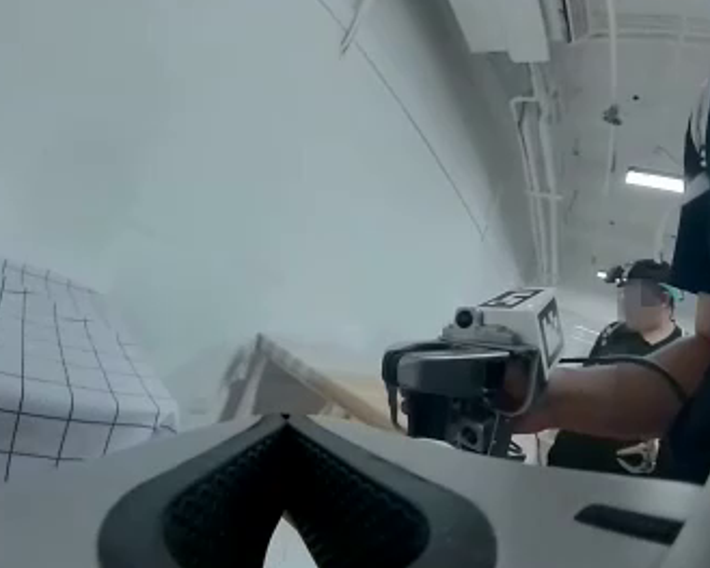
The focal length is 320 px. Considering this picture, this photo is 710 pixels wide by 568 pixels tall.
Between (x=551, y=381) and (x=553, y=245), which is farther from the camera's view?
(x=553, y=245)

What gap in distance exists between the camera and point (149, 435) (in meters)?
0.418

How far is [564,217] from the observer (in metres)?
4.534

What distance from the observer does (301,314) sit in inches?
58.91

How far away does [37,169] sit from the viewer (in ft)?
1.824

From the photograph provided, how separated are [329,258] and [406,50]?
1.244 metres

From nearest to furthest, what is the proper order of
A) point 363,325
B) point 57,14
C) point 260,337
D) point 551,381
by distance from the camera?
1. point 551,381
2. point 57,14
3. point 260,337
4. point 363,325

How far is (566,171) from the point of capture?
12.064 feet

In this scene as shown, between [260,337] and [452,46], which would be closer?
[260,337]

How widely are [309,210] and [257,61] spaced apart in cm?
63.1

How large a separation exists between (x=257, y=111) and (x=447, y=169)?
1607 millimetres

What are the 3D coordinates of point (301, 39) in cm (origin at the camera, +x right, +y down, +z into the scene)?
(-17.1, -95.1, 105.8)

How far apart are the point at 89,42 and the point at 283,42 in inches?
27.43

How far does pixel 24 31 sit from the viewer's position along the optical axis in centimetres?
40.1

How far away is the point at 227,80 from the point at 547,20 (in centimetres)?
182.4

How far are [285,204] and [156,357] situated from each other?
2.507ft

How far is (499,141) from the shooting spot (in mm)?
3010

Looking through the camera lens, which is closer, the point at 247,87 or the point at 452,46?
the point at 247,87

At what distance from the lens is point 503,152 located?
3169 millimetres

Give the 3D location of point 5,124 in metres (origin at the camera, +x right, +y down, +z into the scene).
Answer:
(-0.844, -0.389, 0.453)

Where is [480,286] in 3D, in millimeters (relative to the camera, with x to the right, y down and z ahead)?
(1353, 35, 3545)

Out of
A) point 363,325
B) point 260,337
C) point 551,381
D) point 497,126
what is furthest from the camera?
point 497,126

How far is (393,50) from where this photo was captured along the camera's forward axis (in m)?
1.493
